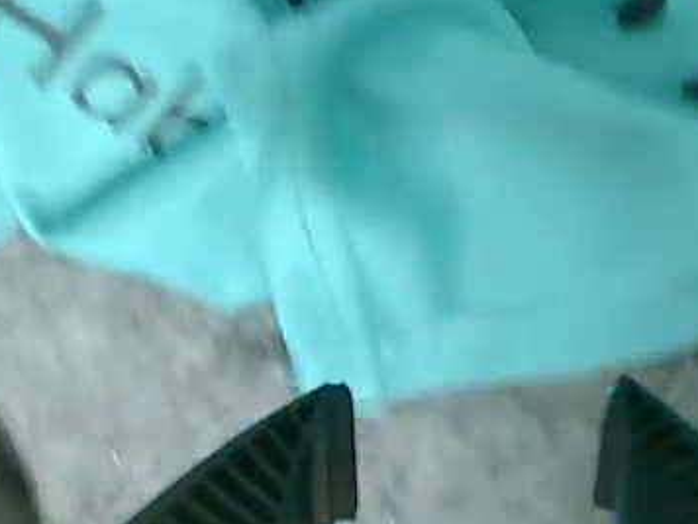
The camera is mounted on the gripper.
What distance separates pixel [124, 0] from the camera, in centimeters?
about 17 cm
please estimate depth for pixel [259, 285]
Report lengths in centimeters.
about 19 cm
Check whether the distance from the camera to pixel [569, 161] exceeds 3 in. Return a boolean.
true
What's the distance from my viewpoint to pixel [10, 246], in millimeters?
about 199 mm
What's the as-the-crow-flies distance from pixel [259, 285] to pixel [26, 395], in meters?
about 0.06 m
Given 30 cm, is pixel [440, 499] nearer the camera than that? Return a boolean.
true
